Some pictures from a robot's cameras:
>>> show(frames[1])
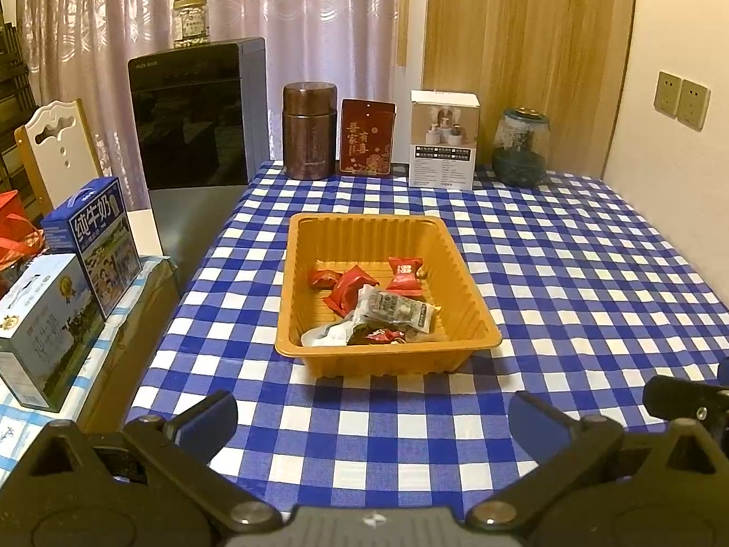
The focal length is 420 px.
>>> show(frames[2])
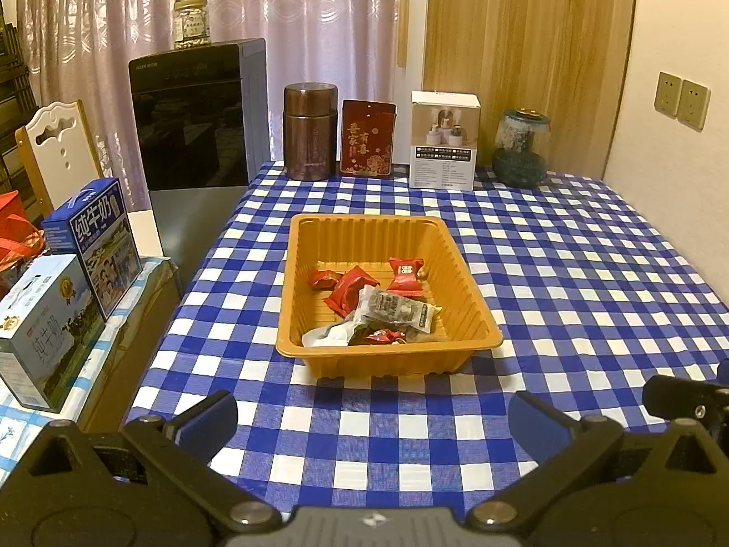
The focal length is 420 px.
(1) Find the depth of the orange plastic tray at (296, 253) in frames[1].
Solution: 49.2 cm
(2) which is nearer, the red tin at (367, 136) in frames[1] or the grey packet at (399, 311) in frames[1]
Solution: The grey packet
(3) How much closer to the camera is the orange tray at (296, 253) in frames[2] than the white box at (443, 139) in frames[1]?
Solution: 27.5 cm
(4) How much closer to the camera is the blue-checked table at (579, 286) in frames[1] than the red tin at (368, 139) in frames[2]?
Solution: 23.5 cm
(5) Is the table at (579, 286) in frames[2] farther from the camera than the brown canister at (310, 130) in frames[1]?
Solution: No
